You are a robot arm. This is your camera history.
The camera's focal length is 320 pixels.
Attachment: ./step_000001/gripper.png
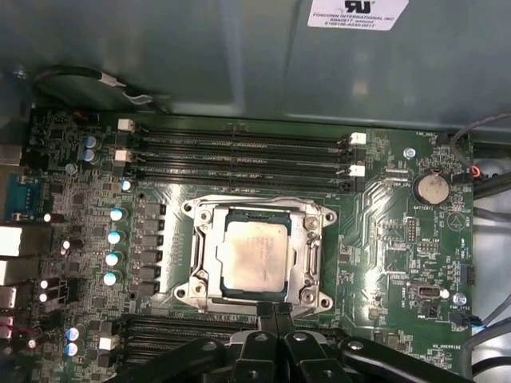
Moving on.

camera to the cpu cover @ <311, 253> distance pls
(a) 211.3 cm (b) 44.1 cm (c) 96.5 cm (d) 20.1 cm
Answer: d
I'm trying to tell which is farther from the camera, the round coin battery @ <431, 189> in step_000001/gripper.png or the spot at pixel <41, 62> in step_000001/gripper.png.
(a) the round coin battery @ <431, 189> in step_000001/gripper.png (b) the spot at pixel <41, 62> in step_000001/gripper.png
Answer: a
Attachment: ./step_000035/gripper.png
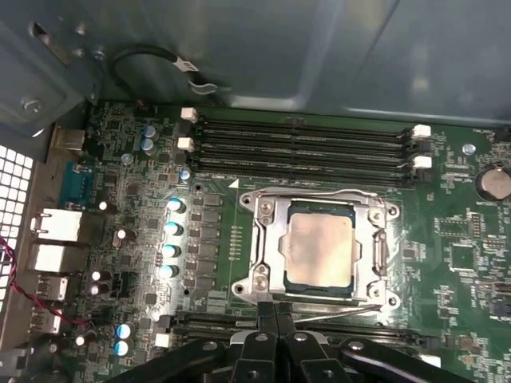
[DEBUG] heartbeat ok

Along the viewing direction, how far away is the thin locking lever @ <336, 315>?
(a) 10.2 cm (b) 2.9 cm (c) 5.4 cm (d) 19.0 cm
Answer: d
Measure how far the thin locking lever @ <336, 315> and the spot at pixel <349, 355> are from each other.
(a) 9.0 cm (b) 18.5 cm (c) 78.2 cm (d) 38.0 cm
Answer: a
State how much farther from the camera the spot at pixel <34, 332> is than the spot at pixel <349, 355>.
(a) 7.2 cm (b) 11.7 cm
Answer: a
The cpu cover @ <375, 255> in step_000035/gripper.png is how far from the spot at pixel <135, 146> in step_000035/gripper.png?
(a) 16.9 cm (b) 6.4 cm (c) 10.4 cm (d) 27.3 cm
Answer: a
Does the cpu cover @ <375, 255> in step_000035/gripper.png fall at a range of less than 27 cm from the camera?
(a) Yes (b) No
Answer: a
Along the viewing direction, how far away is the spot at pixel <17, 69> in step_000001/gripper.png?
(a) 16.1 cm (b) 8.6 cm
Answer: a
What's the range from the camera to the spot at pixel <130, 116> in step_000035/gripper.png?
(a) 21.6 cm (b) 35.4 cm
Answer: a
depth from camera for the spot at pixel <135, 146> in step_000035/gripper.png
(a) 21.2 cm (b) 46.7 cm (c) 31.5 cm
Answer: a
